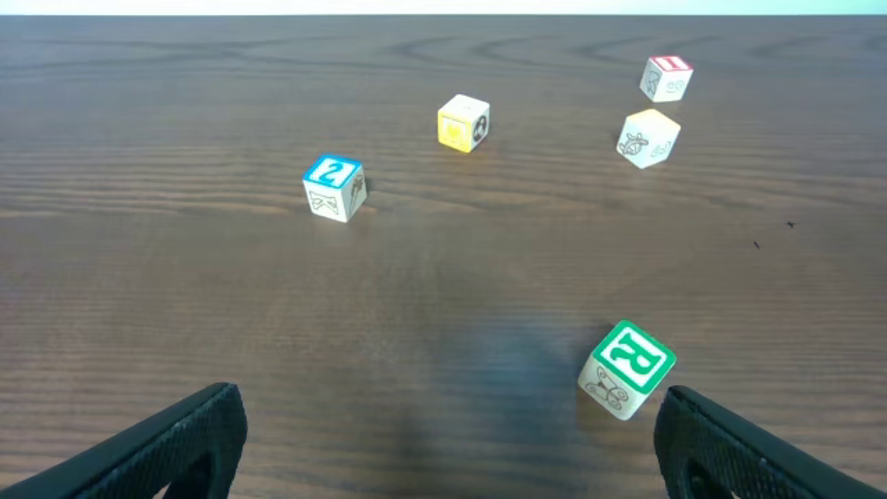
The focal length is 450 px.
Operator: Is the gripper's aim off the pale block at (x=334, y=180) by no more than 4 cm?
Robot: no
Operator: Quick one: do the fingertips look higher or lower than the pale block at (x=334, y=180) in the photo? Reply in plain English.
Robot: In the photo, the fingertips appear lower than the pale block at (x=334, y=180).
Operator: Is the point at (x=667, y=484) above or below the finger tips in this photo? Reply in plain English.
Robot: The point at (x=667, y=484) appears below the finger tips in the photo.
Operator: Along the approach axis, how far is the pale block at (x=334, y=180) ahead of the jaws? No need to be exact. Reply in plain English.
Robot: The axial distance from the jaws to the pale block at (x=334, y=180) is 21 cm.
